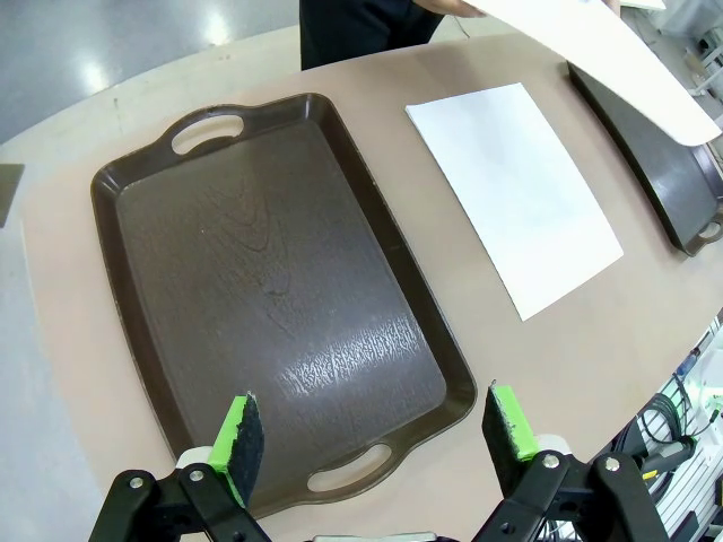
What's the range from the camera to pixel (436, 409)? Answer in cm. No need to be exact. 40 centimeters
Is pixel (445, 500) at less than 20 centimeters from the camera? no
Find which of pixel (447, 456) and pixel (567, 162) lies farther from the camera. pixel (567, 162)
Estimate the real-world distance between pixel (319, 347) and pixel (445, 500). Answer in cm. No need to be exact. 21 centimeters
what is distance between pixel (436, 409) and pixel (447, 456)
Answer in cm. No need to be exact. 5 centimeters
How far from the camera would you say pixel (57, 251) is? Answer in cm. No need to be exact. 35 centimeters
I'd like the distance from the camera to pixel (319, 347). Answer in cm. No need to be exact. 39 centimeters
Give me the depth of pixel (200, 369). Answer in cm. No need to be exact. 36 centimeters
